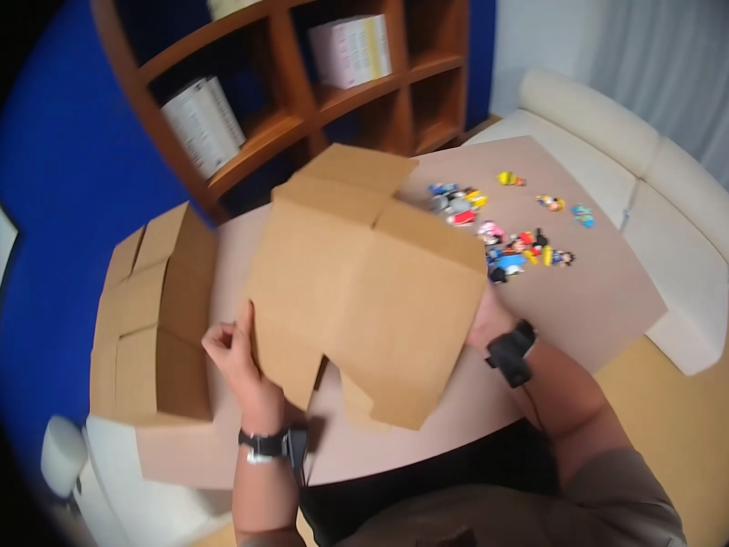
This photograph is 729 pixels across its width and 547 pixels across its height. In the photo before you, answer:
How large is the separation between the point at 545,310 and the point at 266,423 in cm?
47.3

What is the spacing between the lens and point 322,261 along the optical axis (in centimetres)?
31.4

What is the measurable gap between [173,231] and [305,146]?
475 mm

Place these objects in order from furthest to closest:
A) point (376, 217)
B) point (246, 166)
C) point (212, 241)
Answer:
1. point (246, 166)
2. point (212, 241)
3. point (376, 217)

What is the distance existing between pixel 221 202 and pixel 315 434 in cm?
63.7

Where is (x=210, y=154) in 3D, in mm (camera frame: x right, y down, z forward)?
(-434, -317, 630)

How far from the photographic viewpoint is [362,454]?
363 mm

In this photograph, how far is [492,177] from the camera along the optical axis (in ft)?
1.91

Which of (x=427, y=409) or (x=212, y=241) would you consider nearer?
(x=427, y=409)

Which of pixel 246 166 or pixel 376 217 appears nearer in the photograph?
pixel 376 217

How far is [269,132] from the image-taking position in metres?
0.71

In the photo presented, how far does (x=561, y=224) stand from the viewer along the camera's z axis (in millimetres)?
477

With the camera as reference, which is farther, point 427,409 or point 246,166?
point 246,166

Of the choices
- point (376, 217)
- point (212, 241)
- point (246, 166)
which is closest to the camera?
point (376, 217)

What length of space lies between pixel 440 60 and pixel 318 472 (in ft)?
4.08

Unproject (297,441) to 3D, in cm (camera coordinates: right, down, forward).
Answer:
(-10.2, 23.6, 33.6)

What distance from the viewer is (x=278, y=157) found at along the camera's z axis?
2.449ft

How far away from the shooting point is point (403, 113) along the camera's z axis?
901mm

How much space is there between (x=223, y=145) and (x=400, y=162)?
0.56 m

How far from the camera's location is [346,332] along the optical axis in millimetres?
300

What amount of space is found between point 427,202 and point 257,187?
1.640ft

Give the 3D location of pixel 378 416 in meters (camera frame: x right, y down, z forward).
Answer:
(0.013, 0.178, 0.314)

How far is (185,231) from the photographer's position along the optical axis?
19.78 inches
